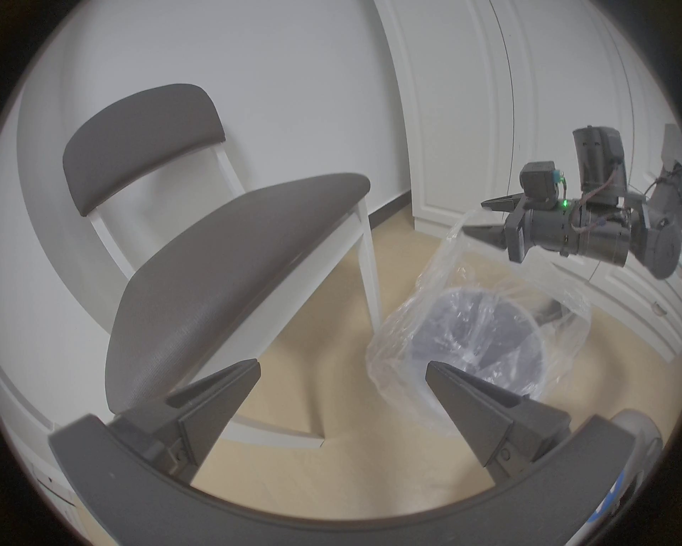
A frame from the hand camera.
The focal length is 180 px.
Input: How far off is the spot at <293, 166> from whoever took this picture? Answer in a sentence.
Output: Its depth is about 595 millimeters.
Input: Distance from camera to the spot at <360, 201> minus distance to the spot at <307, 264>: what is it? Answer in a sentence.
Output: I'd say 70 millimeters.
Input: What's the distance to the spot at <454, 160> from the camera position? Tell me briefly.
Output: About 528 millimeters from the camera.
Input: Camera-to-spot at <442, 174> range? Answer in a sentence.
Output: The depth is 600 millimeters.
Input: How much distance separates the camera from the spot at <403, 292>? Answer in a sentence.
Output: The camera is 630 millimeters from the spot at <403, 292>.
Input: The spot at <303, 390> — depth? Tell me briefly.
Output: Maybe 452 millimeters.
Input: Can you measure the spot at <360, 201> to the spot at <442, 174>? Tell me briefly.
Output: Roughly 551 millimeters.
Input: I need the actual distance from the spot at <403, 292> to the spot at <293, 166>, not the on-screen one. Tell me briefly.
Output: Around 598 millimeters, point to point.
